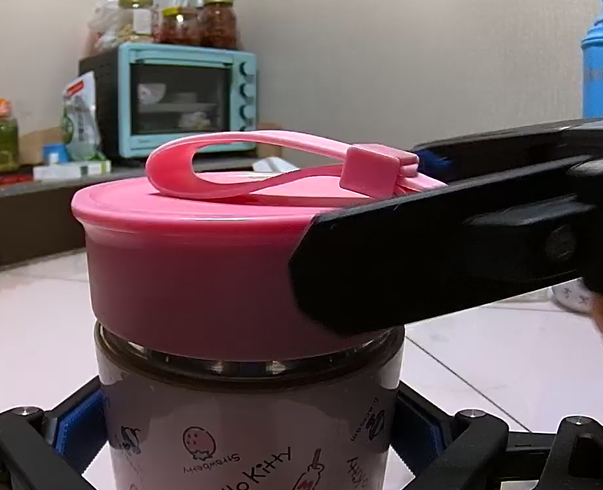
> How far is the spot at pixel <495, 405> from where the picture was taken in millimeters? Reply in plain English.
The spot at pixel <495, 405> is at a depth of 273 mm.
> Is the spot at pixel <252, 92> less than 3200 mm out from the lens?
Yes.
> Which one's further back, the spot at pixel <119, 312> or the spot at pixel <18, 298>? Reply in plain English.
Between the spot at pixel <18, 298> and the spot at pixel <119, 312>, the one that lies farther from the camera is the spot at pixel <18, 298>.
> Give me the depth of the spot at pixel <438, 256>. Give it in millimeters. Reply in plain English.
From the viewpoint of this photo, the spot at pixel <438, 256> is 74 mm away.
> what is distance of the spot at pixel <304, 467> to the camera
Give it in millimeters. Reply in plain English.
The spot at pixel <304, 467> lies at roughly 93 mm from the camera.
